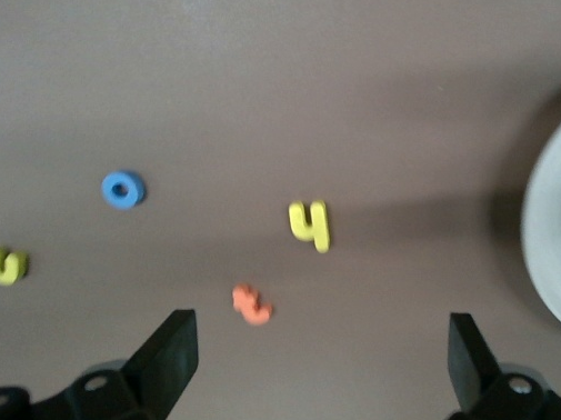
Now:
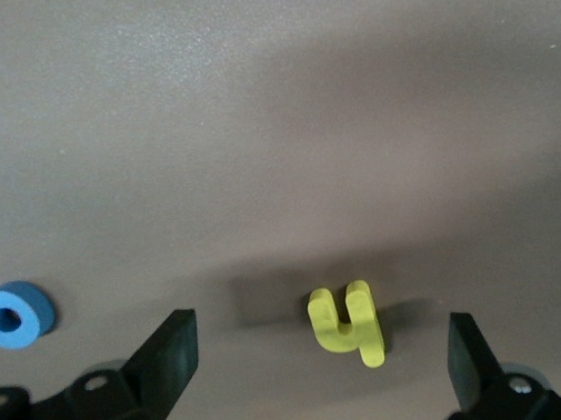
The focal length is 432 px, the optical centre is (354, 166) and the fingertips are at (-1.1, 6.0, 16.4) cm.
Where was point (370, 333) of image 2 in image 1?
[322, 232]
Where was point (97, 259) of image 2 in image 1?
[174, 164]
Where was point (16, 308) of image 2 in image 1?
[126, 183]
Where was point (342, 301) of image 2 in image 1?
[308, 209]
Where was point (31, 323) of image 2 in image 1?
[133, 193]
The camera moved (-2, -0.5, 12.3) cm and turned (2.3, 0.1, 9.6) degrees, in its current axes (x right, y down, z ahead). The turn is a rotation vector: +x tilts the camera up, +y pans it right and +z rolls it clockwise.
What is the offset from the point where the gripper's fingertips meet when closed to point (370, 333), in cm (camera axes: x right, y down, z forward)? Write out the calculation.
In image 1: (322, 232)
Lens distortion: small
Corrected for the turn = (322, 232) rotated by (-2.3, -0.1, -9.6) degrees = (334, 254)
Shift in y = 254 - 333 = -79 px
Pixels from centre = 254 - 166 = 88 px
Depth = (focal length × move down - pixels from centre × move ahead) / shift = (432 × (-0.5) - 88 × 12.3) / (-79) = (-216 - 1082.4) / (-79) = -1298.4 / (-79) = 16.4 cm
Right of the camera = (x - centre x) × depth / focal length = (370 - 354) × 16.4 / 432 = 0.6 cm
Down from the camera = (y - centre y) × depth / focal length = (333 - 166) × 16.4 / 432 = 6.3 cm
Offset = (right, down, depth) - fingertips = (0.6, 6.3, 16.4) - (-1.1, 6.0, 16.4) = (1.7, 0.3, 0.0) cm
If I closed now, would that point be between the fingertips? yes
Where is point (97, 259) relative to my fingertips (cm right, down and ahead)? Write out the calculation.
In image 1: (174, 164)
Lens distortion: small
Corrected for the turn = (174, 164) rotated by (-2.3, -0.1, -9.6) degrees = (176, 211)
Shift in x = 176 - 97 = 79 px
Pixels from centre = 176 - 354 = -178 px
Depth = (focal length × move right - pixels from centre × move ahead) / shift = (432 × (-2) - (-178) × 12.3) / 79 = (-864 - (-2189.4)) / 79 = 1325.4 / 79 = 16.8 cm
Right of the camera ≈ -10.2 cm
Down from the camera ≈ 3.7 cm
Offset = (right, down, depth) - fingertips = (-10.2, 3.7, 16.8) - (-1.1, 6.0, 16.4) = (-9.1, -2.3, 0.4) cm
If I closed now, would that point be between the fingertips? no
